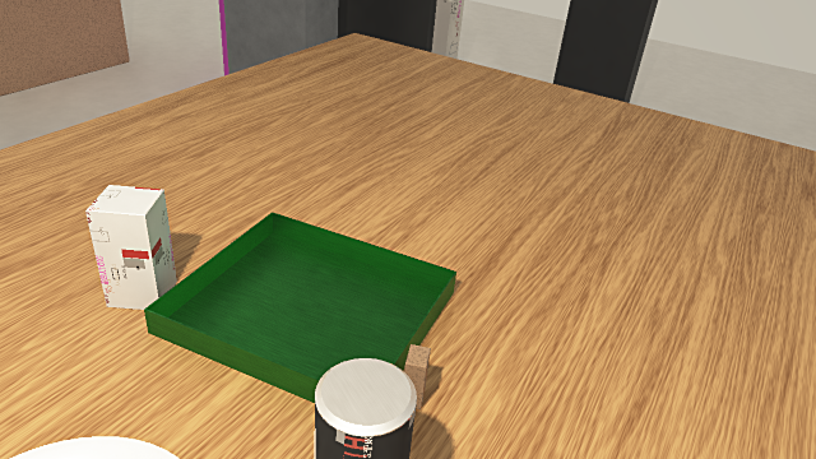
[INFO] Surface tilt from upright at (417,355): 90°
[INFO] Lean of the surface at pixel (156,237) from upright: 0°
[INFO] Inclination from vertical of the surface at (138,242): 0°
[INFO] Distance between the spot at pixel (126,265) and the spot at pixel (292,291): 17 centimetres
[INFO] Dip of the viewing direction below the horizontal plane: 32°
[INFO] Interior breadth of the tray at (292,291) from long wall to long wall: 21 centimetres
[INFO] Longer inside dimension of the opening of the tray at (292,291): 23 centimetres
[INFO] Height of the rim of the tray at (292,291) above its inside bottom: 3 centimetres
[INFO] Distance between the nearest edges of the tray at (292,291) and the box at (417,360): 1 centimetre
